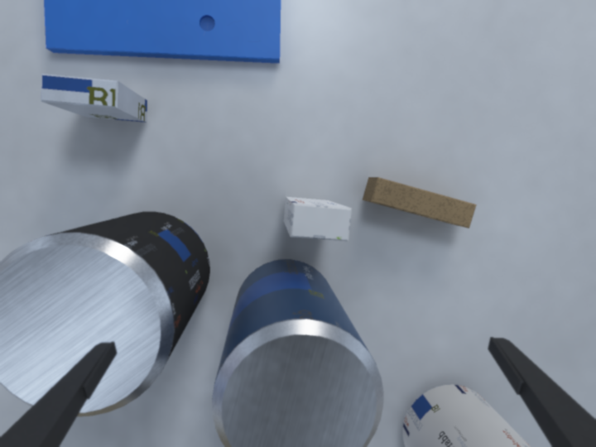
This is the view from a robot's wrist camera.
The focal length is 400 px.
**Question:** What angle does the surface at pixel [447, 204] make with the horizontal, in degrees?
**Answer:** 0°

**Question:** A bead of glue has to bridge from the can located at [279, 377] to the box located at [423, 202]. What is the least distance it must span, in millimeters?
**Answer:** 55 mm

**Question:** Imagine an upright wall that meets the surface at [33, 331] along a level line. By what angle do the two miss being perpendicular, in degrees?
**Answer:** 0°

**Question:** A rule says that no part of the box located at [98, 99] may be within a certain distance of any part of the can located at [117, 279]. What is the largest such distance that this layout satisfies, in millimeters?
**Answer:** 56 mm

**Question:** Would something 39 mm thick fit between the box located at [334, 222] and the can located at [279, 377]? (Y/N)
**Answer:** N

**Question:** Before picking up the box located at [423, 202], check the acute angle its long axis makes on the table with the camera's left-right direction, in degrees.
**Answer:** 15°

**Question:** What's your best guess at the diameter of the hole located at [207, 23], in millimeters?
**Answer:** 9 mm

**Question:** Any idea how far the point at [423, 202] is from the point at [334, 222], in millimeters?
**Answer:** 82 mm

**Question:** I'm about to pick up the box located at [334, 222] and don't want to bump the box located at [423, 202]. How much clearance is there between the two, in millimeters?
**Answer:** 23 mm

